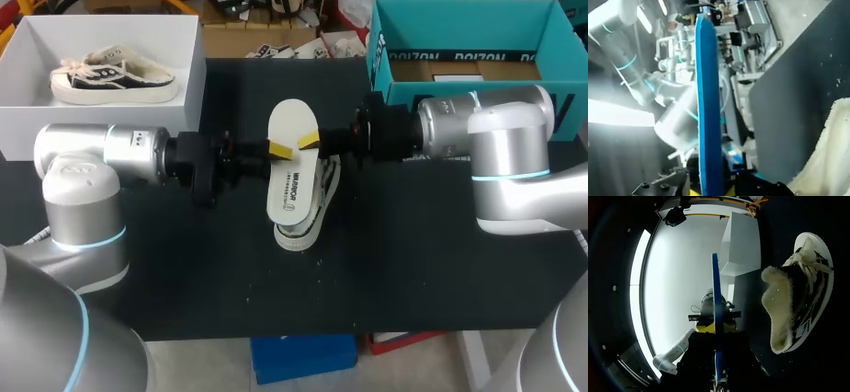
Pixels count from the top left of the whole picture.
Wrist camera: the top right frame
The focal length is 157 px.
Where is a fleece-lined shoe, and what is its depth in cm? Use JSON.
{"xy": [840, 158], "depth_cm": 13.9}
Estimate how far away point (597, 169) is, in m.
2.19
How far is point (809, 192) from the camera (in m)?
0.15
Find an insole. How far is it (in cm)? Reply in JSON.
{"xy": [706, 121], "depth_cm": 7.3}
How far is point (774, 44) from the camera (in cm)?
156.6
